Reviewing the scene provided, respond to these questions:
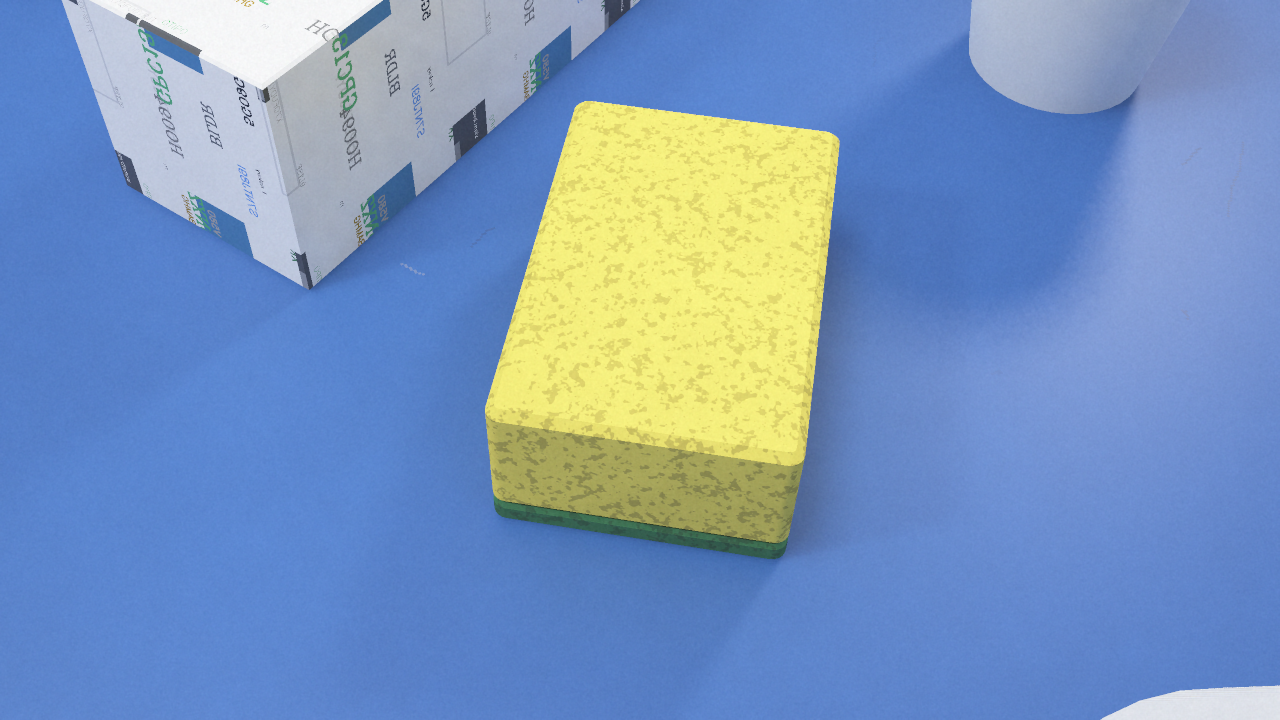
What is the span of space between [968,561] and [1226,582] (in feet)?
0.193

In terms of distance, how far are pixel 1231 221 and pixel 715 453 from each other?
19.2 cm

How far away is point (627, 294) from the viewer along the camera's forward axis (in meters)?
0.314

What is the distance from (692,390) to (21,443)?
16.4 centimetres

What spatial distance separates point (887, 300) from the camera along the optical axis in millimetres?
369

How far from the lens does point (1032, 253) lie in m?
0.381

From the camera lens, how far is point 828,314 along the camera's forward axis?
36.5cm

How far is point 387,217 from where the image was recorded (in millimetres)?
380

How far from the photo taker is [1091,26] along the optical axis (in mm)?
388

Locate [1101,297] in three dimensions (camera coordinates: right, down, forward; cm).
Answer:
(12.4, -1.7, 37.1)

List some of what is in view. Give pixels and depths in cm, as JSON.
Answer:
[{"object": "sponge", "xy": [667, 332], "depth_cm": 30.7}]

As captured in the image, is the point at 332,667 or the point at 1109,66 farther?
the point at 1109,66

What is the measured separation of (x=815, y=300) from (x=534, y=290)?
64mm

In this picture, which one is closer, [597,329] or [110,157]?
[597,329]

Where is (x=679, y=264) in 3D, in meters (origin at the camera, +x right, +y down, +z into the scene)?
(0.009, -0.022, 0.320)

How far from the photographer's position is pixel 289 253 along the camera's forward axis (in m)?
0.357

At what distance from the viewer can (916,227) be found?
0.386 metres

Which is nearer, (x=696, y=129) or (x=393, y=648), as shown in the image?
(x=393, y=648)
